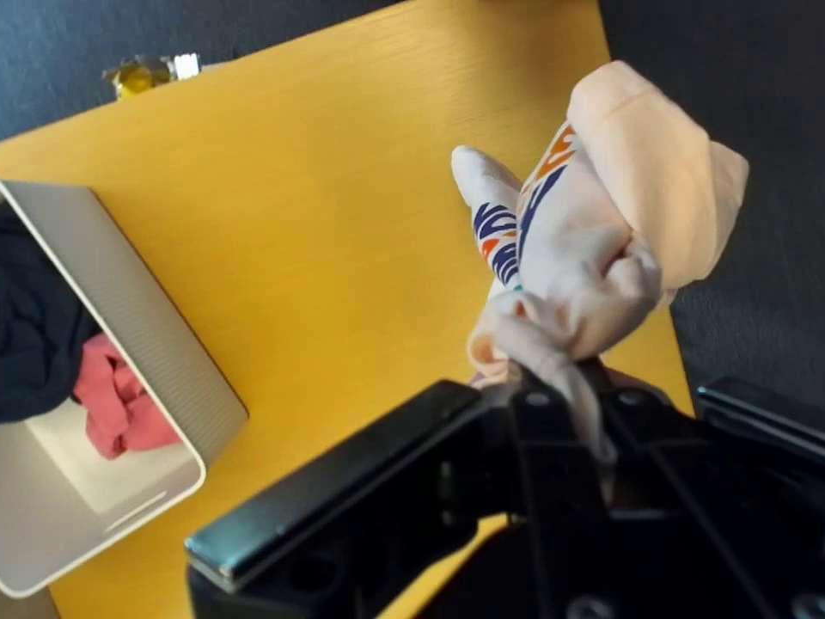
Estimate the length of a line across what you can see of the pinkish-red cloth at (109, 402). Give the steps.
Real span ≈ 12.8 cm
Edges: (81, 359), (142, 451)
Span in pixels = sqrt((142 - 81)^2 + (451 - 359)^2) = 110 px
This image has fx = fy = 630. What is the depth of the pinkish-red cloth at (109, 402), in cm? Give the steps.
Depth = focal length * real span / span in pixels = 630 * 12.8 / 110 = 73.3 cm
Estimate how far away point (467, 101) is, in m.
0.726
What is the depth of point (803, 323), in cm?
155.8
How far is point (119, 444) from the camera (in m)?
0.754
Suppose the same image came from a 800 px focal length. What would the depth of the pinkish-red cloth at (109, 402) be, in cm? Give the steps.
Depth = focal length * real span / span in pixels = 800 * 12.8 / 110 = 93.1 cm
